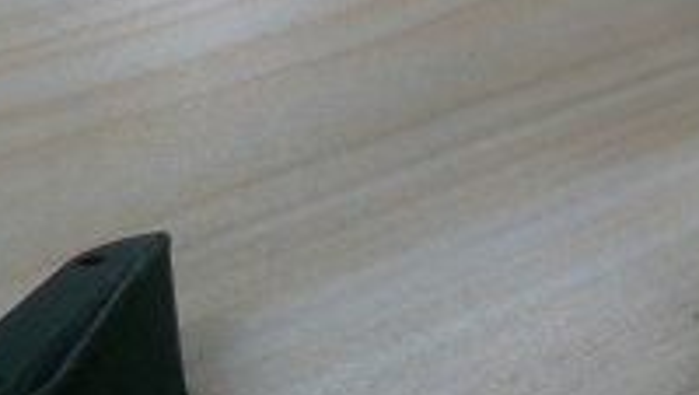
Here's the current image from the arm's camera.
Which one is deeper in the image, the spot at column 578, row 120 or the spot at column 148, row 256? Reply in plain English.
The spot at column 578, row 120 sits farther back.
What depth does the camera see the spot at column 630, row 176 at? Reply in plain English.
Maybe 4.6 inches.
Estimate the camera's range to the spot at column 546, row 85. Reply in plain English.
It's roughly 5.0 inches from the lens.
Tell me which of the spot at column 672, row 5 and the spot at column 463, row 340 is more distant from the lens. Reply in plain English.
I'd go with the spot at column 672, row 5.
Tell me the distance from the camera to the spot at column 173, row 368. Reply in plain English.
The camera is 3.7 inches from the spot at column 173, row 368.
